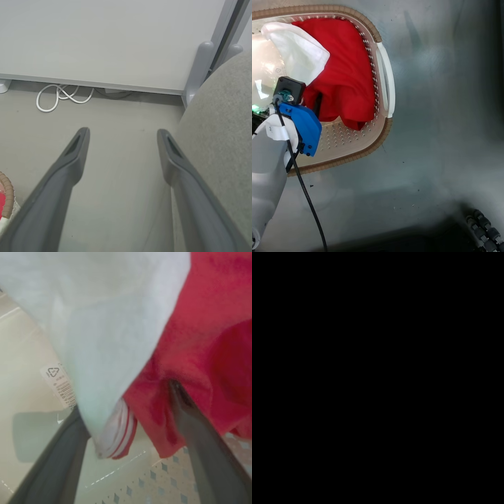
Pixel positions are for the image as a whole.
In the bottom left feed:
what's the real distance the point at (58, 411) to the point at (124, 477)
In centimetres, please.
roughly 8.7 centimetres
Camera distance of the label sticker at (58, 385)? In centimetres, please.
roughly 15.7 centimetres
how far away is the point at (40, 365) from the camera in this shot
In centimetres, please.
roughly 15.4 centimetres
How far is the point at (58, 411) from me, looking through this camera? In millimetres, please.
roughly 160 millimetres
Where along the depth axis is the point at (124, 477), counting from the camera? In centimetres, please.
roughly 16.3 centimetres
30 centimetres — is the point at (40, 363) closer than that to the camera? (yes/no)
yes
